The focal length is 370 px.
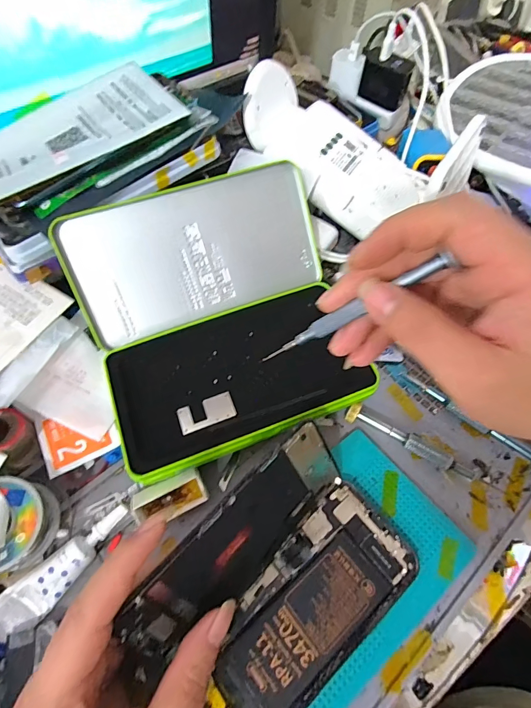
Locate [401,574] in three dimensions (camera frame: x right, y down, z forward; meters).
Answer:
(0.087, 0.142, 0.235)

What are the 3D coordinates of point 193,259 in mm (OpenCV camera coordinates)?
(-58, -76, 294)

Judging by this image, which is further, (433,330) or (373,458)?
(373,458)

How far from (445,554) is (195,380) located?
0.211 metres

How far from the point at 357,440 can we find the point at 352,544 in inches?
2.88

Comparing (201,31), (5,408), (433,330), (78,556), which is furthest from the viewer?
(201,31)

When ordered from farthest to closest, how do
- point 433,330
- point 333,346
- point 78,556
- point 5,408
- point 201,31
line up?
point 201,31, point 5,408, point 78,556, point 333,346, point 433,330

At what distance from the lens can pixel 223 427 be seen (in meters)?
0.263

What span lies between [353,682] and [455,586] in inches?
3.40

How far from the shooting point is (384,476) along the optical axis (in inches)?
10.54

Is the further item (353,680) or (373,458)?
(373,458)

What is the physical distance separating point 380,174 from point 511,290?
9.40 inches

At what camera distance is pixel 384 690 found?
21.2 cm

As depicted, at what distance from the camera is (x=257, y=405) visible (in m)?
0.270

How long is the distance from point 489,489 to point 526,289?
0.192 meters

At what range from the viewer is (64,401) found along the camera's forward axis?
0.272 metres

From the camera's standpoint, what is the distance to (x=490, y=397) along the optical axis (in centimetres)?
14.9

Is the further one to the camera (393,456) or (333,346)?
(393,456)

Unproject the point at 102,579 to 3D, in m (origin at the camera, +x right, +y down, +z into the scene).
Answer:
(-0.071, 0.098, 0.160)

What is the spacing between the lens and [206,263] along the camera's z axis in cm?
29.7

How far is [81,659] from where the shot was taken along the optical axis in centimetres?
15.1

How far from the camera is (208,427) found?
26.2 centimetres

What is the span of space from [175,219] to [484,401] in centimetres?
24.0
